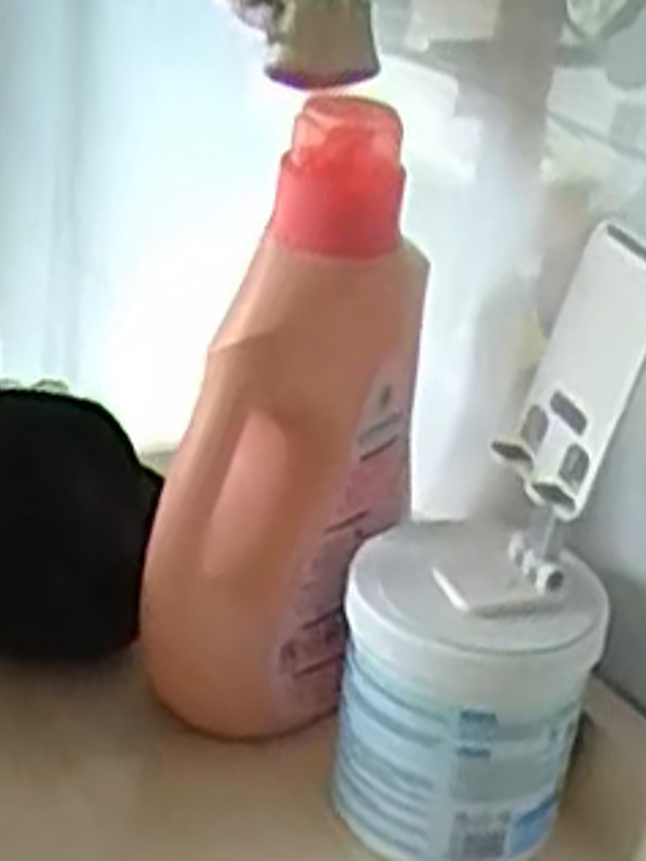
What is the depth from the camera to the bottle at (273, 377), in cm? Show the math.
Edge pixels: (396, 112), (192, 728)
Actual span across the view ~ 30.3 cm
Span in the image = sqrt((396 - 192)**2 + (728 - 112)**2) = 649 px
Focal length ~ 1620 px
Depth = focal length * actual span / span in the image = 1620 * 30.3 / 649 = 75.6 cm
